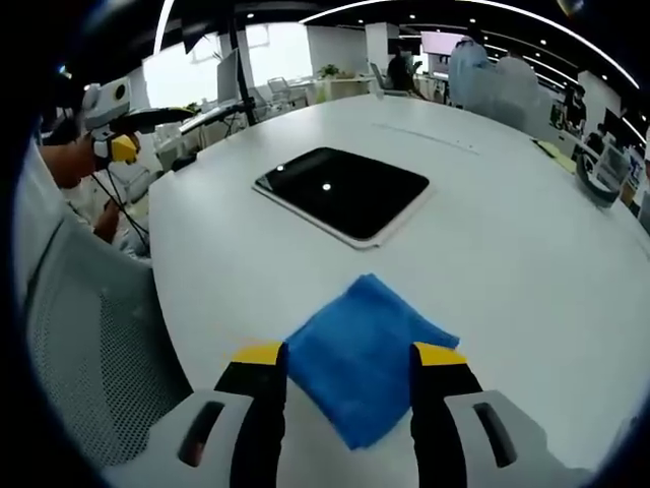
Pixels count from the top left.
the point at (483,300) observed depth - 153 millimetres
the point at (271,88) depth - 3117 millimetres
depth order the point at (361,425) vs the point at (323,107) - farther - the point at (323,107)
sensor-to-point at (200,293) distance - 189 millimetres
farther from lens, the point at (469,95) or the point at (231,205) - the point at (469,95)
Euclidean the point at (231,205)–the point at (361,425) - 314 millimetres
